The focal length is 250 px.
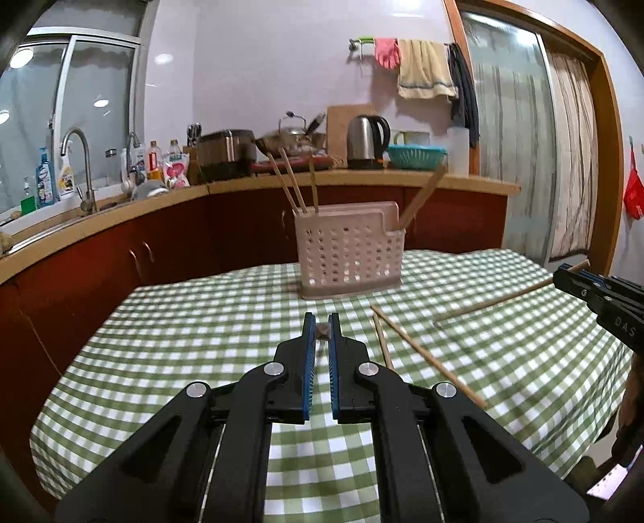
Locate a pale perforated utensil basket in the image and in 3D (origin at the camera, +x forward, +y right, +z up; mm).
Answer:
(349,250), at (399, 44, 14)

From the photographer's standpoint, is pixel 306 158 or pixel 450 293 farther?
pixel 306 158

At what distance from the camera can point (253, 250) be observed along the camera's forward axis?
950 mm

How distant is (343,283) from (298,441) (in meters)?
0.28

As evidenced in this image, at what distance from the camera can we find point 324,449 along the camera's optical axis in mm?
174

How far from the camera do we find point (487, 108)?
3.743ft

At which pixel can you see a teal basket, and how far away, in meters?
(417, 156), 0.931 meters

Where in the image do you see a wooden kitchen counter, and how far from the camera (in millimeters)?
(362, 181), 744 millimeters

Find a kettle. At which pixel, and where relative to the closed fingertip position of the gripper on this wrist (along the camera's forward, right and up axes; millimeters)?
[368, 141], offset (757, 183, 501)

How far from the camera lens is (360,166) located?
3.047 ft

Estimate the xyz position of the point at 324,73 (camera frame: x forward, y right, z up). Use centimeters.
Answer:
(110.8, 0.9, 104.8)

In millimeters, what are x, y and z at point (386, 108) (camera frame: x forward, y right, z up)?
(1116, 340, 810)

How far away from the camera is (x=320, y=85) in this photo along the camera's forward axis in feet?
3.75

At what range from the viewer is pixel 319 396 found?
0.23m

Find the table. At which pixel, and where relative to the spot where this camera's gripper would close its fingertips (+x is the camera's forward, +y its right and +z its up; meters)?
(193,322), offset (0.232, -0.213, -0.069)

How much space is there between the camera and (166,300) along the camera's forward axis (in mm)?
433

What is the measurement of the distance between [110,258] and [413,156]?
3.750ft

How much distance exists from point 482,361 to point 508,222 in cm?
162.0

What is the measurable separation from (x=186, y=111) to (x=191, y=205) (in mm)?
1057

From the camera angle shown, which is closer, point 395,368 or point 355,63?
point 395,368

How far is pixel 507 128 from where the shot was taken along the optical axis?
3.761 ft

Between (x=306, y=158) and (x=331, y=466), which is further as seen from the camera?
(x=306, y=158)
